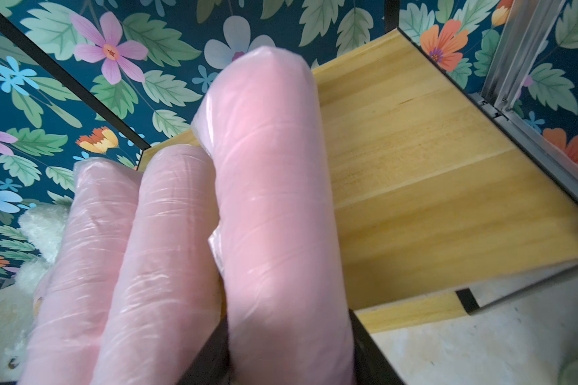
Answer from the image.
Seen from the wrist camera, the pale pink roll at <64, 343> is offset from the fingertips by 11.0 cm left.
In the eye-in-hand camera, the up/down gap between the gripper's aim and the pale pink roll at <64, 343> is 1.9 cm down.
